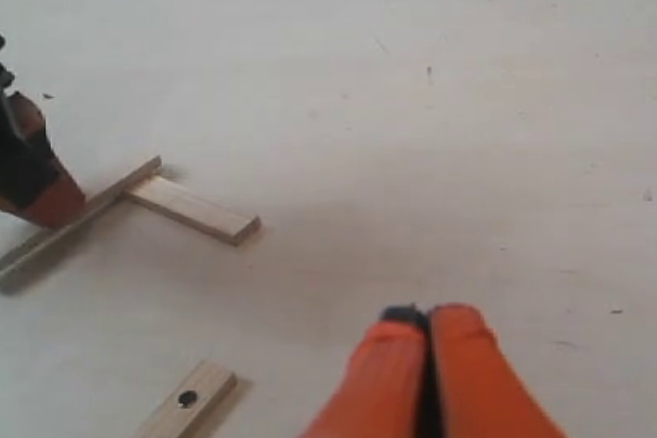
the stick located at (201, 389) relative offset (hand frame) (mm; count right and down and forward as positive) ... [-94, 138, 179]
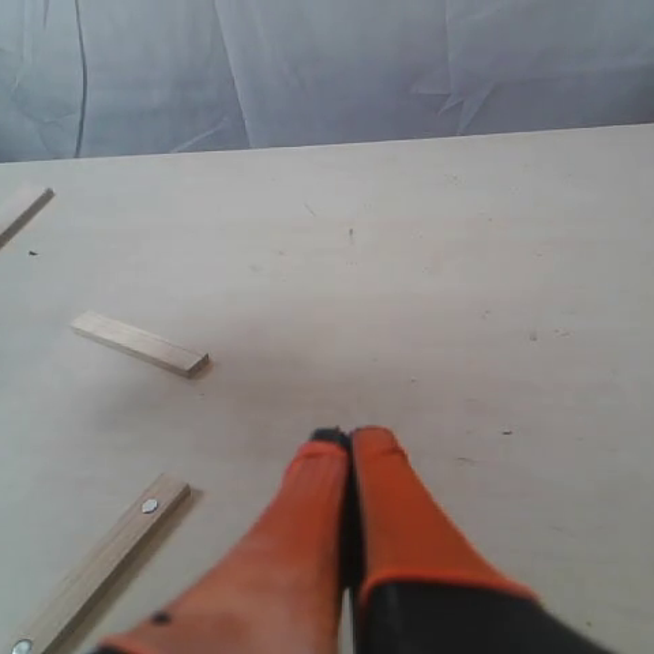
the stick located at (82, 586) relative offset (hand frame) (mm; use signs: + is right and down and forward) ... [-119, 154, 138]
